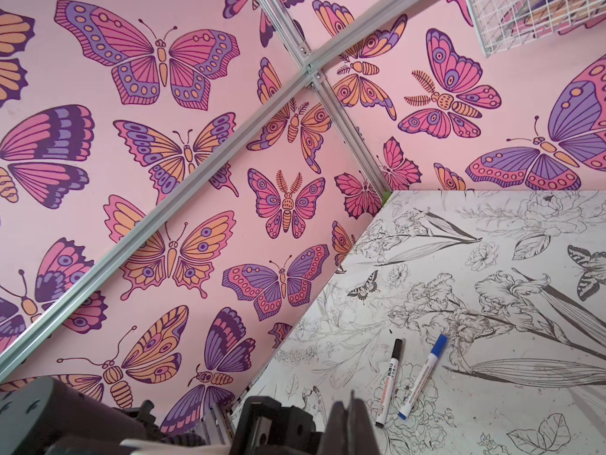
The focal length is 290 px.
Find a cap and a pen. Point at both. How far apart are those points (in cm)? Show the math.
Cap: pixel (442, 338), depth ≈ 47.8 cm
Pen: pixel (413, 394), depth ≈ 44.6 cm
Difference in the image plane ≈ 8.9 cm
Depth difference = 47.8 - 44.6 = 3.2 cm
Distance = √(difference in the image plane² + depth difference²) = √(8.9² + 3.2²) = 9.5 cm
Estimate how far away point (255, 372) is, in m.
0.779
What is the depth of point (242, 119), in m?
0.676
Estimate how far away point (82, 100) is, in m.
0.523
